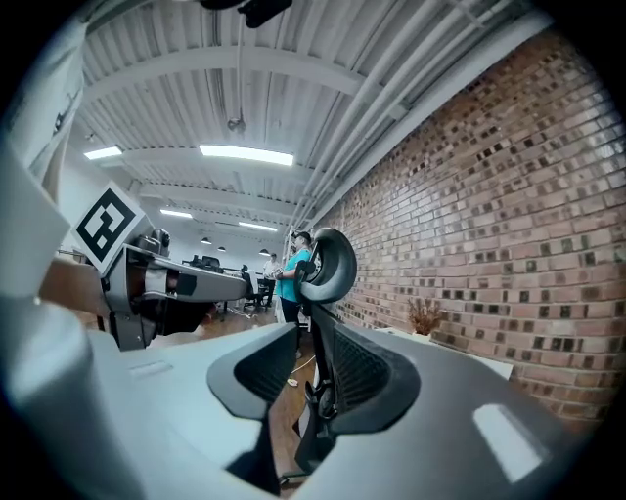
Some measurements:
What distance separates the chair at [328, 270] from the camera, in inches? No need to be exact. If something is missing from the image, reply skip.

Roughly 14 in

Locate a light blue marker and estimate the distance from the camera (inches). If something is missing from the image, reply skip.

skip

